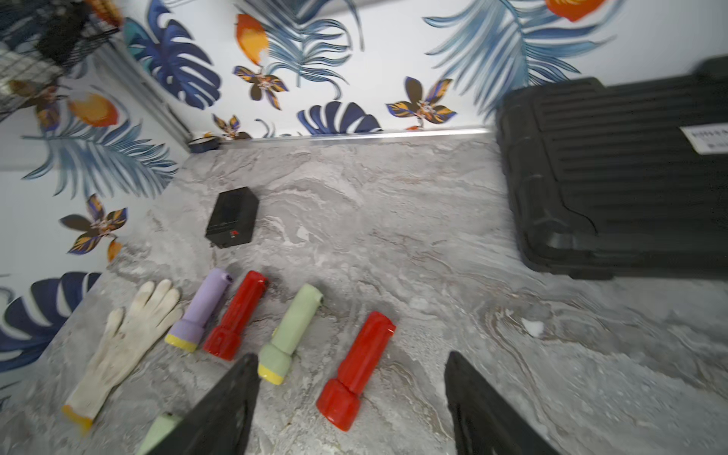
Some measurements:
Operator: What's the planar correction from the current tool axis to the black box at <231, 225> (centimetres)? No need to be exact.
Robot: left: 22 cm, down: 12 cm
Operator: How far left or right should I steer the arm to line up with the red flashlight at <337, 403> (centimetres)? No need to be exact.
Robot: left: 2 cm
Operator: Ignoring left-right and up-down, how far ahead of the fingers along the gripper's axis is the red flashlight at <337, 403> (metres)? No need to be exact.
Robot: 0.10 m
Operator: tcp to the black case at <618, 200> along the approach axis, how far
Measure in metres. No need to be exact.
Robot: 0.19 m
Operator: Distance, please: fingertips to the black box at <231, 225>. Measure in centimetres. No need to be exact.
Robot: 43 cm
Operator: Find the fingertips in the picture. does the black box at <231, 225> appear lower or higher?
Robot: higher
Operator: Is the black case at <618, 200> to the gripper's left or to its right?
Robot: right
